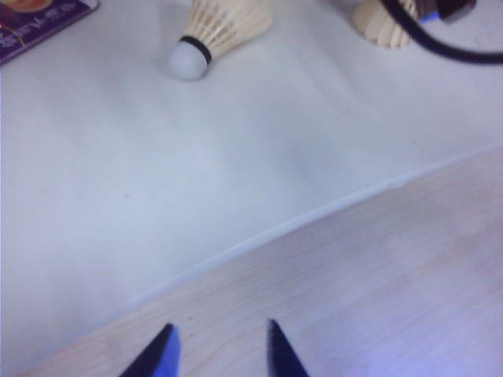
Q1. If the robot turned its wrist camera as little as possible so that the purple card near 28,21 just slipped out of view, would it turn left or right?
A1. Right.

Q2. If the purple card near 28,21 were moved halfway toward the shuttlecock near 221,23, would it then be right of the shuttlecock near 221,23 in the camera's view?
A2. No.

